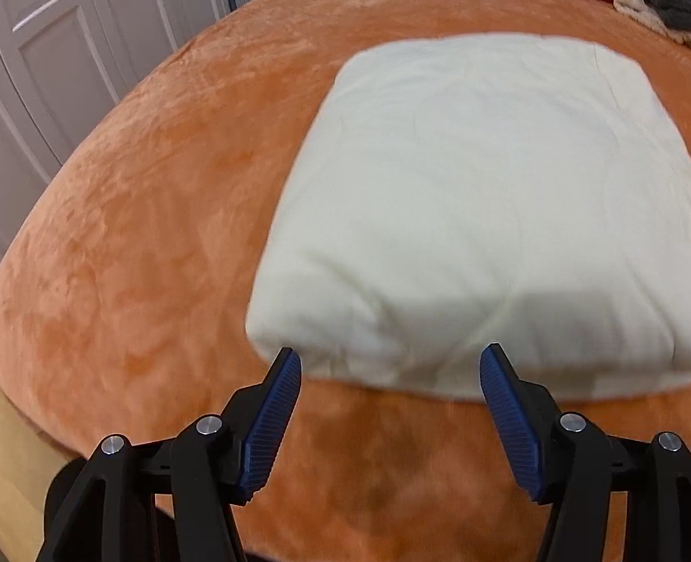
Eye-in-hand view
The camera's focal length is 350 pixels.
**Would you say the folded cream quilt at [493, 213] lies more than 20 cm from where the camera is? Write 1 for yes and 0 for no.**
0

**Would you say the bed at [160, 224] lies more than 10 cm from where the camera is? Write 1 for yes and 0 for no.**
1

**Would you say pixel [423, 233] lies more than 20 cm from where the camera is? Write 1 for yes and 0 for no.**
0

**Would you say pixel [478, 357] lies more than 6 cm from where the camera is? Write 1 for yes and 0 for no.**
1

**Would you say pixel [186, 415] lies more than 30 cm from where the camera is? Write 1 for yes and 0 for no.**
0

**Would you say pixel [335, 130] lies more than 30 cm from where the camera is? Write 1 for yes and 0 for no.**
0

